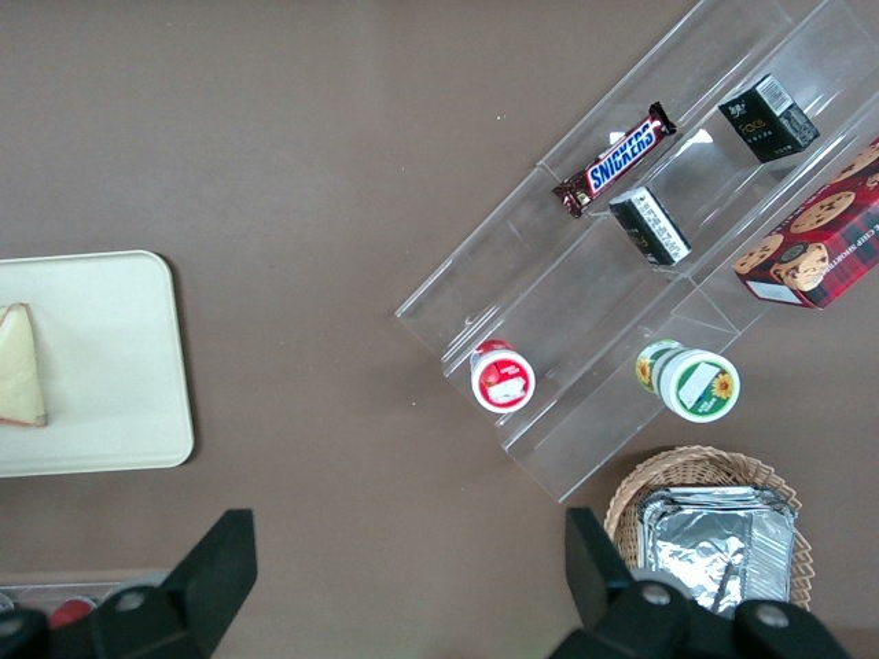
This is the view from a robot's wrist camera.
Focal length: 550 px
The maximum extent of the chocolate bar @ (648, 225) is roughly 2.7 inches.
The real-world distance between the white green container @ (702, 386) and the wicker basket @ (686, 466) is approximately 11.9 inches.
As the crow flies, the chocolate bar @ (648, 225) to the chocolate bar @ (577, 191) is 4.0 inches.
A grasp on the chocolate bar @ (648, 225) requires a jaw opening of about 1.5 inches.
